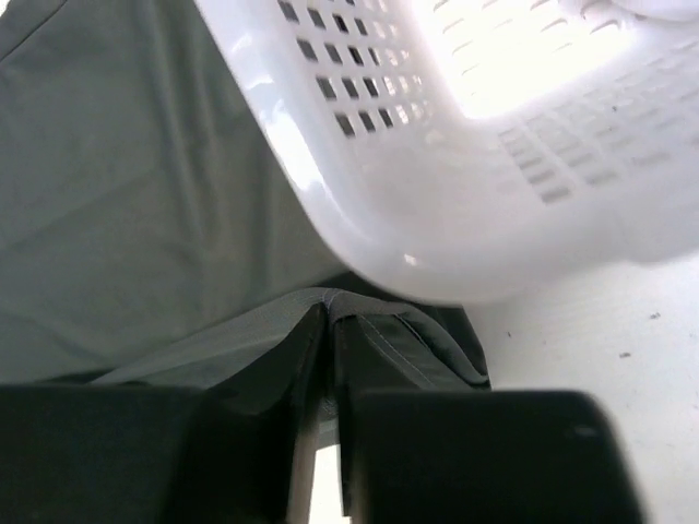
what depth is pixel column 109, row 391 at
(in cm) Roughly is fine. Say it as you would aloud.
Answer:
three centimetres
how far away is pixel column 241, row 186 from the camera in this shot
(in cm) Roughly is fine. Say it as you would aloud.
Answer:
twenty-two centimetres
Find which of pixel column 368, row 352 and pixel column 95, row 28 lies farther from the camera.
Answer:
pixel column 95, row 28
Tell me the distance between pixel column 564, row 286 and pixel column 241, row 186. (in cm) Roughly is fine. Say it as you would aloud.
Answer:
sixteen centimetres
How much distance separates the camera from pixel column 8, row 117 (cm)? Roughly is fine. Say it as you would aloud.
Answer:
twenty-four centimetres
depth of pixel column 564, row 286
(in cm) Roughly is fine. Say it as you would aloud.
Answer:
nineteen centimetres
